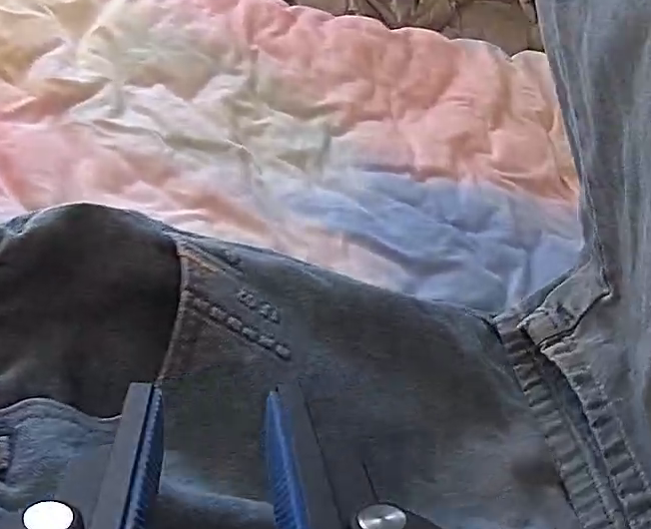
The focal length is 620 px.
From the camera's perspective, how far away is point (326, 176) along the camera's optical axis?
1.518 ft

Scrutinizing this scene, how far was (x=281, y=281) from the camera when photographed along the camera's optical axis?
0.27 m

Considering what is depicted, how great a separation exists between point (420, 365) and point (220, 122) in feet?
0.89

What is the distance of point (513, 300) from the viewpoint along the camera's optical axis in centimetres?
41.7

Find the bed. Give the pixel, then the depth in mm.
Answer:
(9,124), 371 mm

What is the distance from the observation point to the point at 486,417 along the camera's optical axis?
0.893ft

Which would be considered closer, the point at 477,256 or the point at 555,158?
the point at 477,256

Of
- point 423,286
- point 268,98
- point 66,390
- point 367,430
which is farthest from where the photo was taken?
point 268,98

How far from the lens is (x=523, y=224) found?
49.3cm

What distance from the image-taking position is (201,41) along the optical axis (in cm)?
51.6

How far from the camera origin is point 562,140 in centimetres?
62.5

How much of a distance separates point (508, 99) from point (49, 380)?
57.8 centimetres

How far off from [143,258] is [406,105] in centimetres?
39.8

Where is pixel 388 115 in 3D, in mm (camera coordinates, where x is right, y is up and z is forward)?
(62, 137, 558)

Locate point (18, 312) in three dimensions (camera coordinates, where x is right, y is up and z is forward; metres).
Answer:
(-0.116, -0.019, 0.212)

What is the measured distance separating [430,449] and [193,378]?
4.18 inches

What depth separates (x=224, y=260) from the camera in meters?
0.26

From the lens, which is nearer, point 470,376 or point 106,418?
point 106,418
